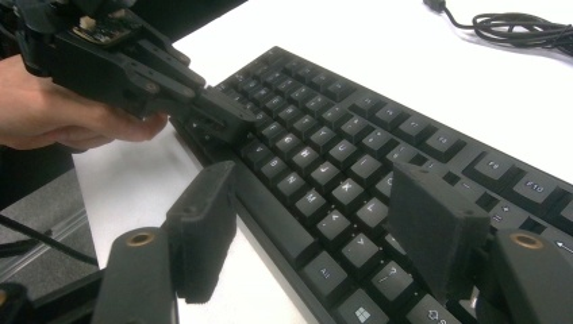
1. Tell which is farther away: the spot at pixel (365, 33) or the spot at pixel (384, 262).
the spot at pixel (365, 33)
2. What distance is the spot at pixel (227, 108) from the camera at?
192 mm
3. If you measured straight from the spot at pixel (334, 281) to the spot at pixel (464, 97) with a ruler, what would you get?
166 mm
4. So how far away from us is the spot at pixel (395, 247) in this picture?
136 mm
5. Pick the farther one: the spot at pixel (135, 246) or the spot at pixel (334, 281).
the spot at pixel (334, 281)
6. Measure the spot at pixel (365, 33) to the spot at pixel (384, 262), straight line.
249 mm
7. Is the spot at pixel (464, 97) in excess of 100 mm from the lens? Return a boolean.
true
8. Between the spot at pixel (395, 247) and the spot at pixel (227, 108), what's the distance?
129 mm
